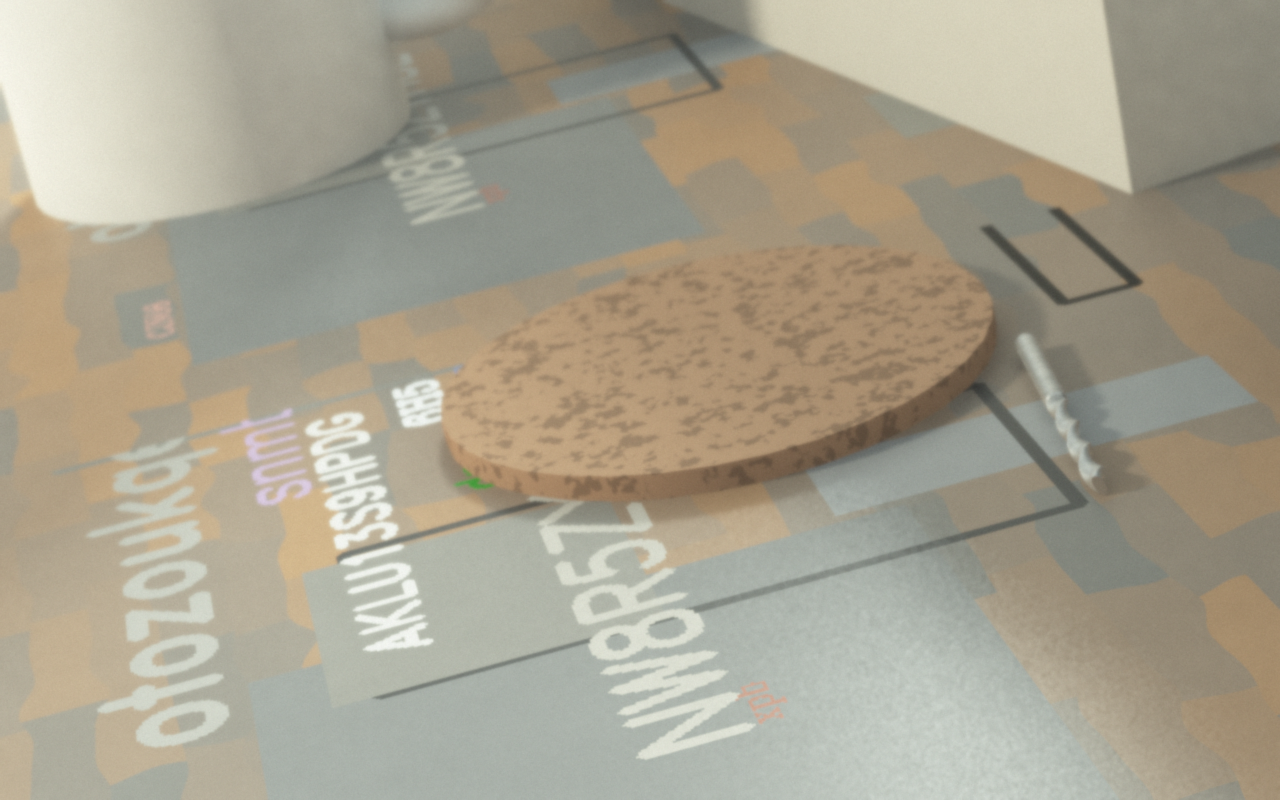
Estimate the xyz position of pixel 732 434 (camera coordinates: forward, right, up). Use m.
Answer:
(0.450, 0.013, -0.005)

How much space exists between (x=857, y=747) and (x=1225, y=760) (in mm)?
44

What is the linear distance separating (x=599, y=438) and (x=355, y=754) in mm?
83

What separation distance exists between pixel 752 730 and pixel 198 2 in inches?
10.78

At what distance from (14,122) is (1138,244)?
25.2 cm

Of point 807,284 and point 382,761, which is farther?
point 807,284

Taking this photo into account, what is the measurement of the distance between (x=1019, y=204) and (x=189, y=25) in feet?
0.573

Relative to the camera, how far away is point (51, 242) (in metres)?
0.620

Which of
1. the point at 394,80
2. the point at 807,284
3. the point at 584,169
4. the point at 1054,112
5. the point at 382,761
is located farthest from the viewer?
the point at 394,80

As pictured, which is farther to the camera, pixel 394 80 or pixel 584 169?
pixel 394 80

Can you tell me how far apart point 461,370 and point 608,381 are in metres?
0.029

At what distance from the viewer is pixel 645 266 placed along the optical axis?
1.757 feet

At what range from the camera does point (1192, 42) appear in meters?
0.516

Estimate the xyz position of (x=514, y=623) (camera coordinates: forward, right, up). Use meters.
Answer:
(0.416, -0.017, -0.030)

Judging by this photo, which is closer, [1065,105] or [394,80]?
[1065,105]

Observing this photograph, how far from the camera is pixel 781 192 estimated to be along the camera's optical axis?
1.827 feet

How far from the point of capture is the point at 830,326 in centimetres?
48.1

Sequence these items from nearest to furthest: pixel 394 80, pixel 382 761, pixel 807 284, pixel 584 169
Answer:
pixel 382 761 < pixel 807 284 < pixel 584 169 < pixel 394 80

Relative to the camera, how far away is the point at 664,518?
438mm

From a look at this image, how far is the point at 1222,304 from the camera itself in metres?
0.468

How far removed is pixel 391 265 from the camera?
564 millimetres

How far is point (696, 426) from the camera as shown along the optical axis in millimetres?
455

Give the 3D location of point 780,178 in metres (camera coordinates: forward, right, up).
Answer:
(0.564, 0.025, 0.040)
